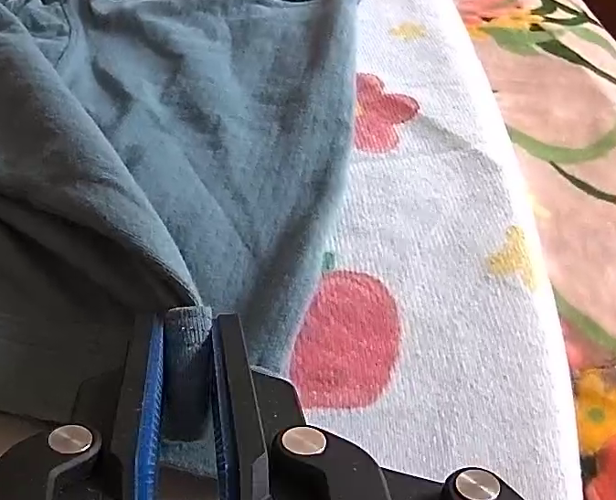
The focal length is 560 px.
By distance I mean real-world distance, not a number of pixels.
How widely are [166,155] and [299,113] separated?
5.8 cm

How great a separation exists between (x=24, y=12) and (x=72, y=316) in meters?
0.210

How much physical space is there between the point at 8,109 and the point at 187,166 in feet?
0.248

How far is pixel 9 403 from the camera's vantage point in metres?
0.140

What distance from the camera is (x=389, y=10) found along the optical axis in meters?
0.300

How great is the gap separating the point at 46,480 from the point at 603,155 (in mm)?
649

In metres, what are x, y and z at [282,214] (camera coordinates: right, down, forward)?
(-0.008, -0.012, 0.195)

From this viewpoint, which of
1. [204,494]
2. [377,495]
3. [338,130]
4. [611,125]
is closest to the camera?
[377,495]

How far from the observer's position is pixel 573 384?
0.409 metres

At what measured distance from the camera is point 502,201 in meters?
0.203

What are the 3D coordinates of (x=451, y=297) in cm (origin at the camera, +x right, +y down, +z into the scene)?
(4.5, 1.5, 17.5)

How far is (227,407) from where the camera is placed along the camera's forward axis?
0.094 m

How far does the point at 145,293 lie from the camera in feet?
0.517

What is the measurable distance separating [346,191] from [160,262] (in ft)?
0.253

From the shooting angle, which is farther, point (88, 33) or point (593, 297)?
point (593, 297)

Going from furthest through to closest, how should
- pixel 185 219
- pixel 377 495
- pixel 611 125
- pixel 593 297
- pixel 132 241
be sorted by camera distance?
1. pixel 611 125
2. pixel 593 297
3. pixel 185 219
4. pixel 132 241
5. pixel 377 495

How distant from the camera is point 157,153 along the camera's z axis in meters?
0.206

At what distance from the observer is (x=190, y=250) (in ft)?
0.584

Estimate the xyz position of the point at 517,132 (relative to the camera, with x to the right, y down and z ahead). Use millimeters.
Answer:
(240, -125, 610)

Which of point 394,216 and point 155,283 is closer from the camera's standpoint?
point 155,283

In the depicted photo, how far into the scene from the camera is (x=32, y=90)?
0.201 metres

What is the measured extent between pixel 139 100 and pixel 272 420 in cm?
17.3

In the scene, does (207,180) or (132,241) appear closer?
(132,241)
